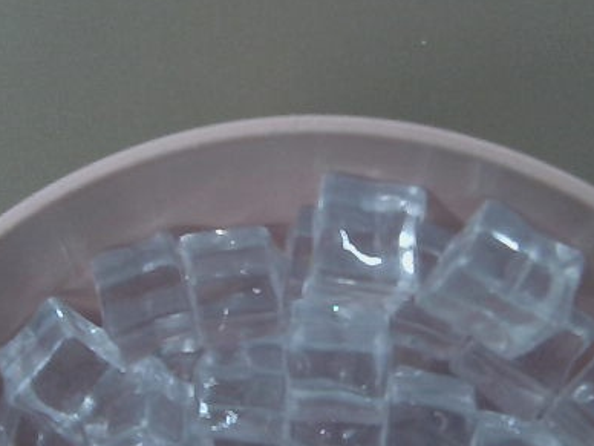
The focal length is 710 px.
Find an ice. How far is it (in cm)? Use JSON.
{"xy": [501, 284], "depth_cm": 15.2}
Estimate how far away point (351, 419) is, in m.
0.168
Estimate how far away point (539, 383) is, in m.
0.161
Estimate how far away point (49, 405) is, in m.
0.161
